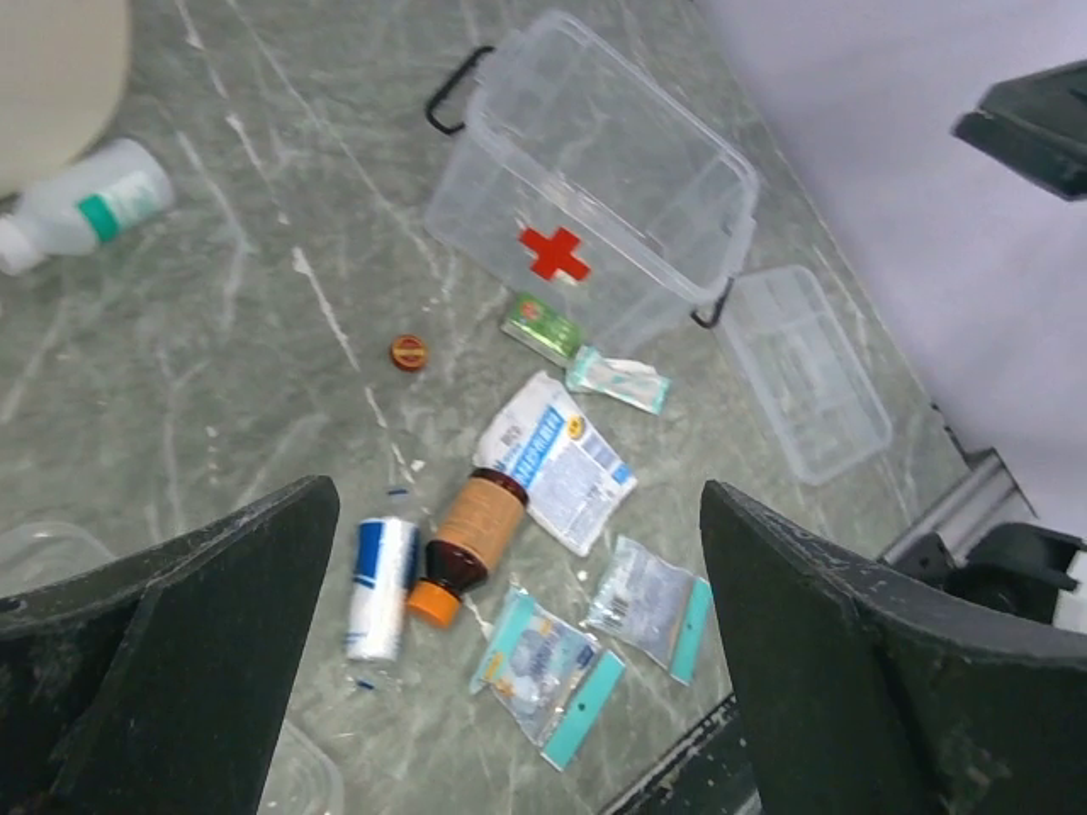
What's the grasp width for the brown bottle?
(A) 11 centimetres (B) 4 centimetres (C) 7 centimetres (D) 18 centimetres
(B) 4 centimetres
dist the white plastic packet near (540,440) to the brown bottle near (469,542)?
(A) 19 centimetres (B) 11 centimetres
(B) 11 centimetres
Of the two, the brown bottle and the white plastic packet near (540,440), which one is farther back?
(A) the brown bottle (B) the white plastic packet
(B) the white plastic packet
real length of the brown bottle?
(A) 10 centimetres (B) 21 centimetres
(A) 10 centimetres
